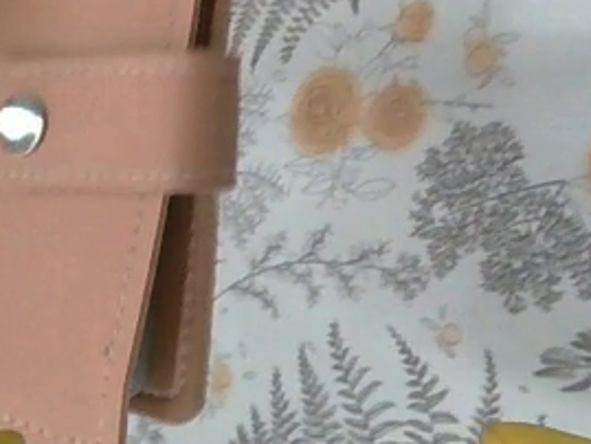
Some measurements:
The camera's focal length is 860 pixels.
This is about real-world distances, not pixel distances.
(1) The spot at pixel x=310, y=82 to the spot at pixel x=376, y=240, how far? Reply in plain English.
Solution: Close to 0.084 metres.
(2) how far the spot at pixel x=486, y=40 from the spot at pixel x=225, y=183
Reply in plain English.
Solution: ~0.216 metres
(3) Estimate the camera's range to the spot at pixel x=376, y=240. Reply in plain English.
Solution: Maybe 0.349 metres.
